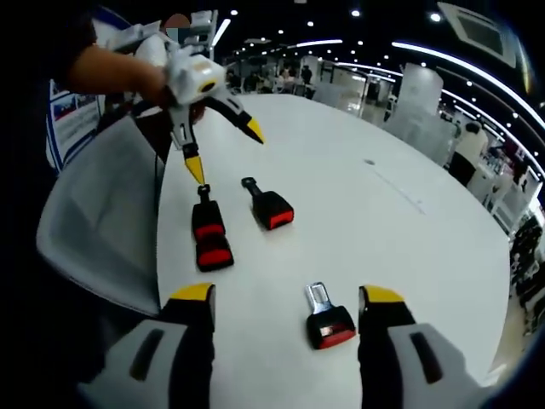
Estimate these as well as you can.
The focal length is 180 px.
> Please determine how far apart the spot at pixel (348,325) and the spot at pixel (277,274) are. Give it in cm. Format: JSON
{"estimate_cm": 11.8}
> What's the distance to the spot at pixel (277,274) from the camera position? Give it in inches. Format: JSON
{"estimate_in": 9.3}
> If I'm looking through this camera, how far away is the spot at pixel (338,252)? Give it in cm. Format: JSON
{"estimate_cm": 26.7}
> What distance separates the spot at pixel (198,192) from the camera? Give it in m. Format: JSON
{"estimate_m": 0.349}
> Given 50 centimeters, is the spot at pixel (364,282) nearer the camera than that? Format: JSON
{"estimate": true}
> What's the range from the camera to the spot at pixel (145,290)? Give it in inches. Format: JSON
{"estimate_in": 7.1}
